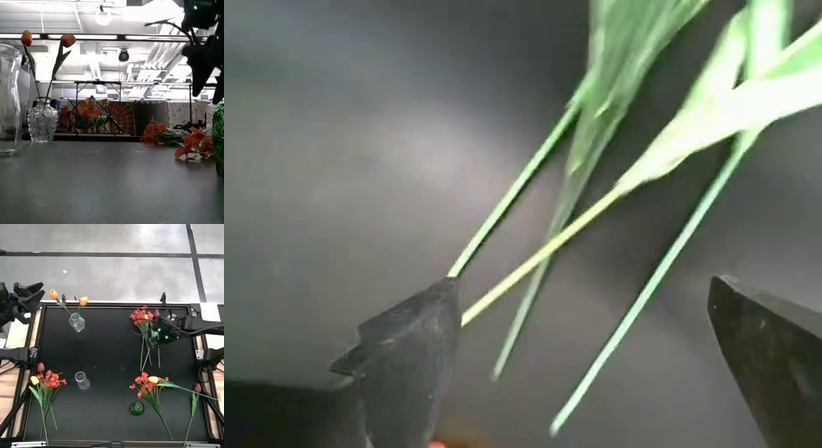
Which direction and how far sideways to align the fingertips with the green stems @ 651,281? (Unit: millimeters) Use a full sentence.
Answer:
The lateral shift required before the jaws line up with the green stems @ 651,281 is 39 mm right.
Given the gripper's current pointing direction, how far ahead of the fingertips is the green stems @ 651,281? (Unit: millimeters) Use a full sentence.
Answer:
The gripper's remaining advance to be level with the green stems @ 651,281 is 90 mm.
